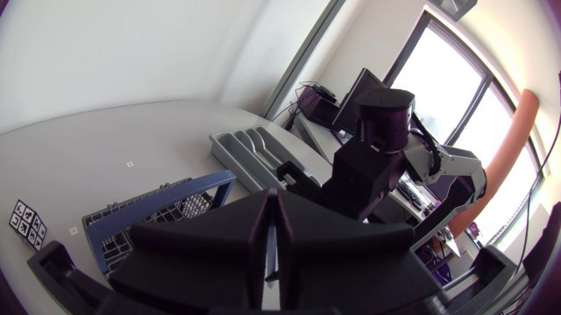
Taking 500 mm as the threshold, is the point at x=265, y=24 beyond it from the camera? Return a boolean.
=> True
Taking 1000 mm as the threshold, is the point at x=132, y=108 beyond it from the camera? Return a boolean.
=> False
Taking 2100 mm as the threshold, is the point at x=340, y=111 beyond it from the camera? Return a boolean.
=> False
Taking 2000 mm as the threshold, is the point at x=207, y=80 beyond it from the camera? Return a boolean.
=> False
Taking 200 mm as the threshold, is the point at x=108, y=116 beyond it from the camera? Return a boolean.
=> True
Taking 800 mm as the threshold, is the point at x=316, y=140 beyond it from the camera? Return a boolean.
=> True
